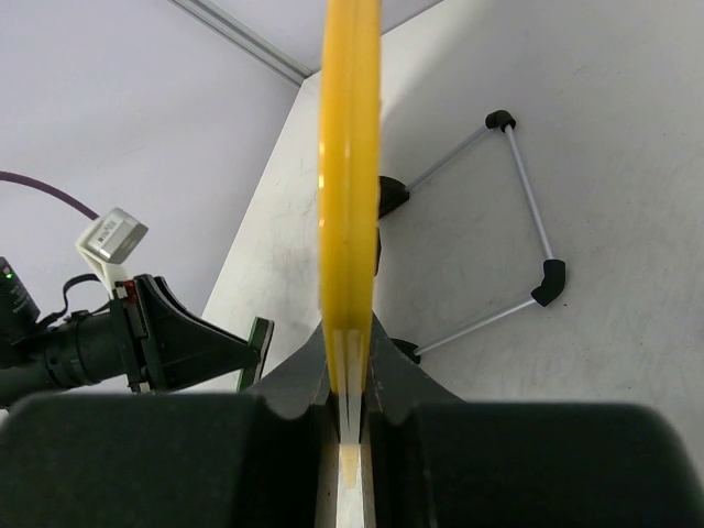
Q1. Which is nearest the camera out of the spot at pixel (59, 421) and the spot at pixel (582, 337)?
A1. the spot at pixel (59, 421)

Q2. Who is nearer to the camera, the spot at pixel (509, 332) or the spot at pixel (288, 224)?
A2. the spot at pixel (509, 332)

Q3. Tell me how far into the scene the spot at pixel (595, 88) sits, measured from the camera. (in centimetres) Roughly is fine.
A3. 25 cm

Q4. I want to know how far the spot at pixel (564, 43) is from the camera. (in centimetres) Roughly is fine.
A4. 29 cm

Q5. Is the spot at pixel (558, 167) less than 60 cm away from where the picture was taken?
A5. yes

